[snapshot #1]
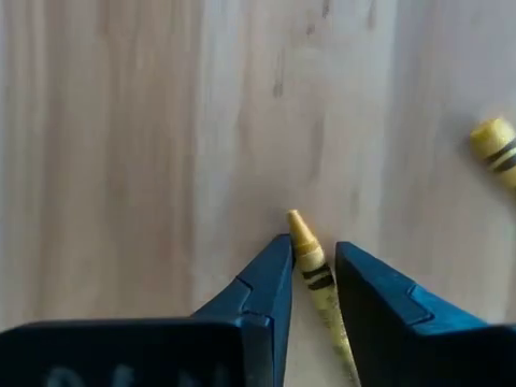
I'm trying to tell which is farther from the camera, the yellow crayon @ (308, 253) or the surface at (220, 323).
yellow crayon @ (308, 253)
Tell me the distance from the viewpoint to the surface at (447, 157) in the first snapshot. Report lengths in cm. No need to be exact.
10
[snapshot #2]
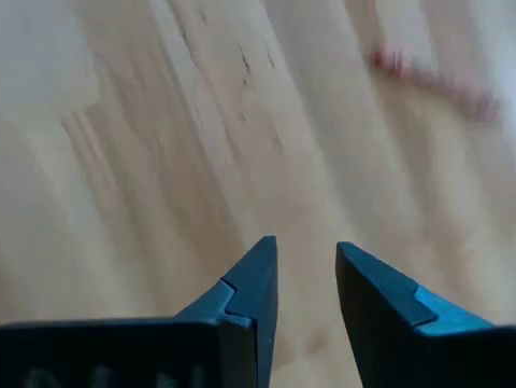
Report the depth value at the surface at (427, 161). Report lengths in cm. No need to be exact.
20
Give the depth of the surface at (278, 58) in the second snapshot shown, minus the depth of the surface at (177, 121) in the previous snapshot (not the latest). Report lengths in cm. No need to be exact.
8
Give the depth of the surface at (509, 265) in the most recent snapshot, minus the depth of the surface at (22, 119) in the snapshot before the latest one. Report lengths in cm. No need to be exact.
10
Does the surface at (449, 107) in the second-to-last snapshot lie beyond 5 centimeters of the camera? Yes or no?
yes
